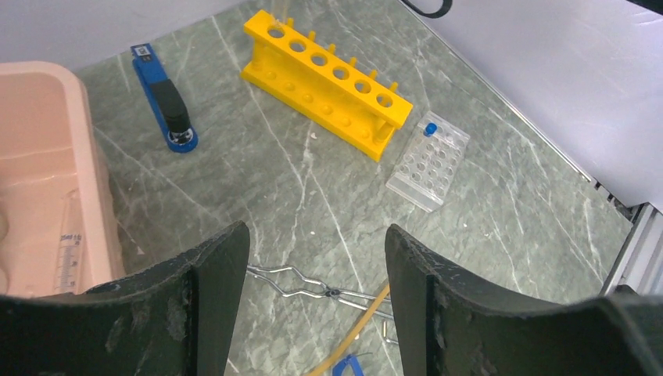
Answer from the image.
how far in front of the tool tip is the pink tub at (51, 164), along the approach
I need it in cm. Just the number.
16.4

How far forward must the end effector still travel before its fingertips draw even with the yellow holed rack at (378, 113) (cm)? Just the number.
25.4

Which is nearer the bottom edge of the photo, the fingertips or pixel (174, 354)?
pixel (174, 354)

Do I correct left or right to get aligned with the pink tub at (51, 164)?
left

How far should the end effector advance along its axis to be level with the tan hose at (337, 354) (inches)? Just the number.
0.5

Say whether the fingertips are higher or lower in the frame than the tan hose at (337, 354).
higher

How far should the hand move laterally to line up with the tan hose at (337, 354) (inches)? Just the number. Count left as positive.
-0.5

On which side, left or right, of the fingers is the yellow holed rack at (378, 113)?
right

